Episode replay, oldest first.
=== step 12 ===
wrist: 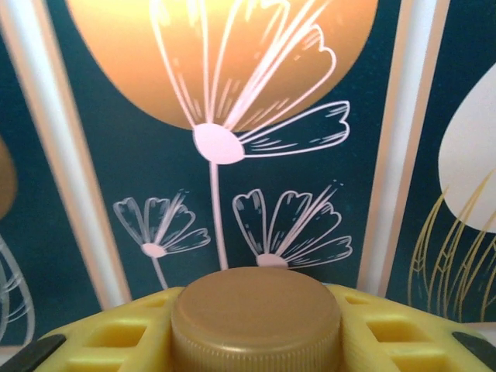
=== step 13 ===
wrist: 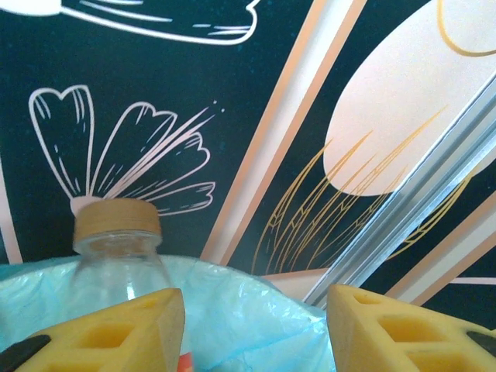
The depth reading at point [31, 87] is seven inches.
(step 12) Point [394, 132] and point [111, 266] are fifteen inches apart.
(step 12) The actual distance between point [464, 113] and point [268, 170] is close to eight inches.
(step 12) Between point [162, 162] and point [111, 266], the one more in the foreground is point [162, 162].
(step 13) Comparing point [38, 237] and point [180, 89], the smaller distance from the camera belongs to point [180, 89].
